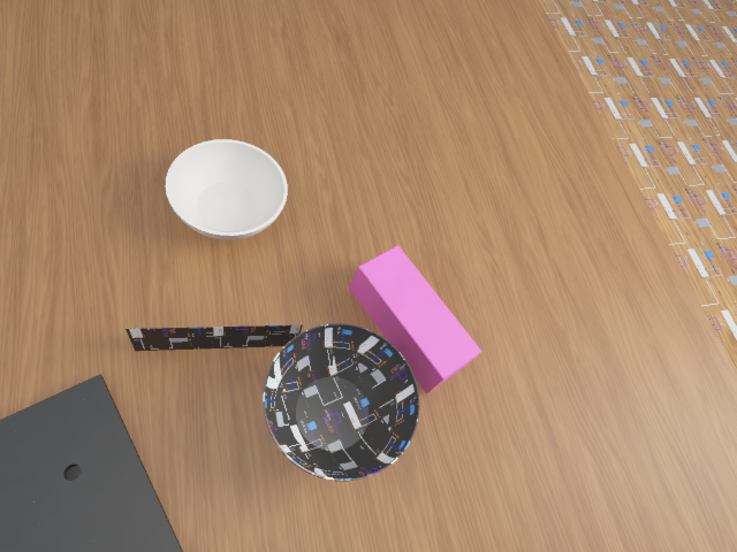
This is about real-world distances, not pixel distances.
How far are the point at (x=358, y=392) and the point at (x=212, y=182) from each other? ~263 mm
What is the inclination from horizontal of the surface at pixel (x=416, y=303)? ~0 deg
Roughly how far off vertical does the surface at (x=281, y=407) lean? ~40 deg
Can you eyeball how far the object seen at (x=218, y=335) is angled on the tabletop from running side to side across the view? ~7 deg
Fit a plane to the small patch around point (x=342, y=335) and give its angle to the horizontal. ~72 deg
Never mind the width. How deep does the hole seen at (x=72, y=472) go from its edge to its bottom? ~9 mm
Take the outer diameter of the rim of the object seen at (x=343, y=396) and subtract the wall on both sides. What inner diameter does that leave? ~123 mm
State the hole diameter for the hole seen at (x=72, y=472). ~12 mm
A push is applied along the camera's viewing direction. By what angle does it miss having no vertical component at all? ~59 deg
